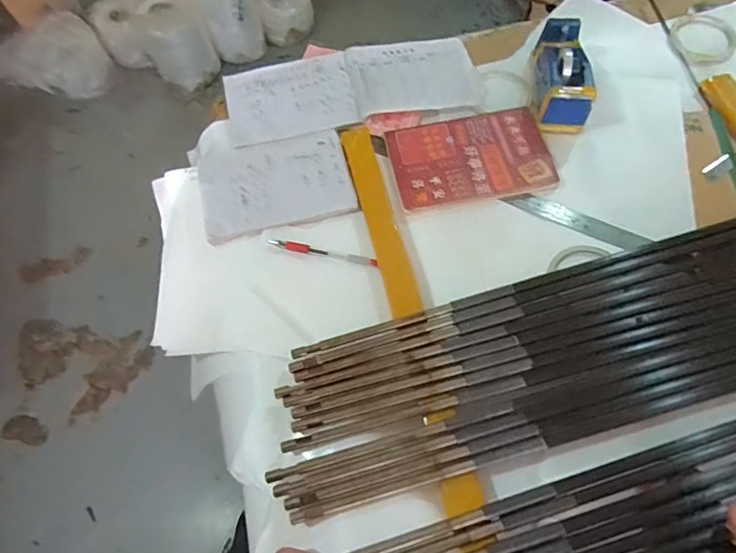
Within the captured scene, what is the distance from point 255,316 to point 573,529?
15.20 inches

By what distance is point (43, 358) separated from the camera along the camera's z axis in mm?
1526

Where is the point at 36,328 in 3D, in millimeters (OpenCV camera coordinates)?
(-1042, 163, 1559)

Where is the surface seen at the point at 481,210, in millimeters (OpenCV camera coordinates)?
(140, -82, 617)

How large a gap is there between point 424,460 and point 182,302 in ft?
1.197

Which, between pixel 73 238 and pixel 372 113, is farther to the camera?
pixel 73 238

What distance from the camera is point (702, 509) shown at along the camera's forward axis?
1.451 feet

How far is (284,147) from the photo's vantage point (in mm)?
674

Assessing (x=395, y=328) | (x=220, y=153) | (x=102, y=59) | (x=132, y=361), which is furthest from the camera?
(x=102, y=59)

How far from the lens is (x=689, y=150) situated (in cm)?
64.8

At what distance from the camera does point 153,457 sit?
141.8 centimetres

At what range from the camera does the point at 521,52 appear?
2.399 feet

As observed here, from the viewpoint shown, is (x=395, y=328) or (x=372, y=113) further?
(x=372, y=113)

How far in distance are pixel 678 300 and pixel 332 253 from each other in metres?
0.386

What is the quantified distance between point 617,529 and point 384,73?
619mm

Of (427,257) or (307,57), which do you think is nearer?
(427,257)

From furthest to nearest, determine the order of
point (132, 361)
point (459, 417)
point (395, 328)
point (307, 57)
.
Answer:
point (132, 361) → point (307, 57) → point (395, 328) → point (459, 417)

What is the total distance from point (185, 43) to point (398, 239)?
1925 mm

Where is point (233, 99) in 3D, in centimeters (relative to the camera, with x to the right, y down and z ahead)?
(-19.3, -25.4, 71.4)

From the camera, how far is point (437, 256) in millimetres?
592

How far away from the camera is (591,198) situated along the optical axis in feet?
2.047

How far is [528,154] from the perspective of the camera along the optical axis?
646 millimetres

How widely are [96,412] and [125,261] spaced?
477mm
